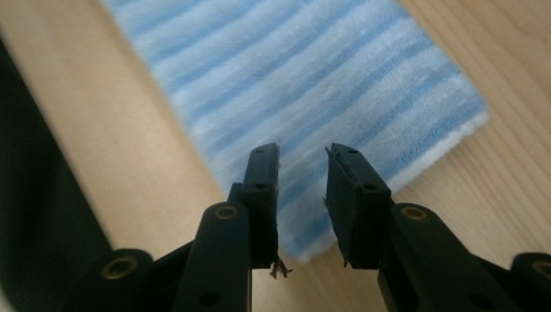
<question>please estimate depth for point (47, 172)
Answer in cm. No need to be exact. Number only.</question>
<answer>18</answer>
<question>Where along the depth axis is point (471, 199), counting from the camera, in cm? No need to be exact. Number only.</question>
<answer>14</answer>
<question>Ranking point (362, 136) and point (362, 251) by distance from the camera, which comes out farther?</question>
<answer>point (362, 136)</answer>
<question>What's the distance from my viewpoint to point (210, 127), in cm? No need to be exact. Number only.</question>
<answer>16</answer>
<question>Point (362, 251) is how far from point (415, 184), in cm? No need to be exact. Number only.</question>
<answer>8</answer>
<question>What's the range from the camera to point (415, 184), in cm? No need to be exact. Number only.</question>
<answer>15</answer>
